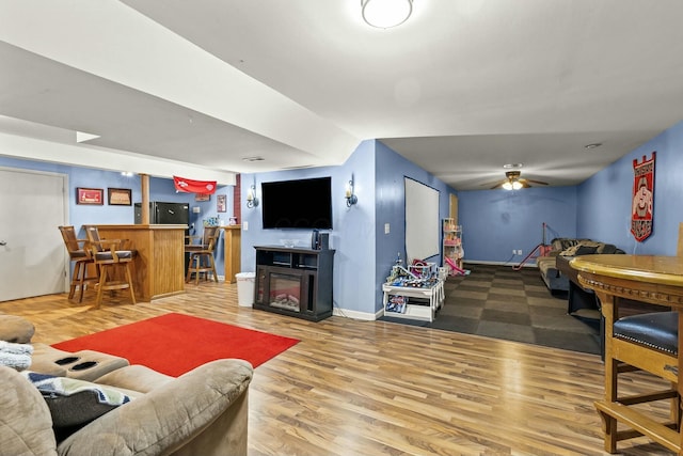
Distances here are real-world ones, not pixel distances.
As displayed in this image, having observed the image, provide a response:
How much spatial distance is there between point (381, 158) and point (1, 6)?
11.1ft

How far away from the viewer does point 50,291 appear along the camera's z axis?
17.6ft

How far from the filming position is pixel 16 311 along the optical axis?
4305 mm

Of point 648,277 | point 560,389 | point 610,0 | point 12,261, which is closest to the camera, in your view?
point 648,277

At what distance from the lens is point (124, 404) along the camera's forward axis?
101cm

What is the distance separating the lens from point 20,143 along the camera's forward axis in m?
4.32

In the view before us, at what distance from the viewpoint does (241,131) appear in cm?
307

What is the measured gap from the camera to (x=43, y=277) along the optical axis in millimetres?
5273

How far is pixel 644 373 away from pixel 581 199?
6238 millimetres

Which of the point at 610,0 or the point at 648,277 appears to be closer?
the point at 648,277

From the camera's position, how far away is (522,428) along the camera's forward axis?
186 centimetres

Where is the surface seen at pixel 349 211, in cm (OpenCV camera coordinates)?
(10, -21, 417)

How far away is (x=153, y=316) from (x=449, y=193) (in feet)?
22.8

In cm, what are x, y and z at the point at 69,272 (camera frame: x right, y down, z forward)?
(-477, 79, 561)

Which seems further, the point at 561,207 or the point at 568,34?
the point at 561,207

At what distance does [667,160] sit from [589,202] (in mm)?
3690

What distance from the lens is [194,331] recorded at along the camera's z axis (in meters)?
3.52

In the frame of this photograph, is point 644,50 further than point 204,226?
No

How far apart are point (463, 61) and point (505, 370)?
7.78ft

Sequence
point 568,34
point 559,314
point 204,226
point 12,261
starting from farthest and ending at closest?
point 204,226 → point 12,261 → point 559,314 → point 568,34

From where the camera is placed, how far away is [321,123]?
3.39m

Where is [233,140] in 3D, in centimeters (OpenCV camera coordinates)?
(-116, -94, 342)

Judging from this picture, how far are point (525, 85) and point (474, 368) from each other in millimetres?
2258
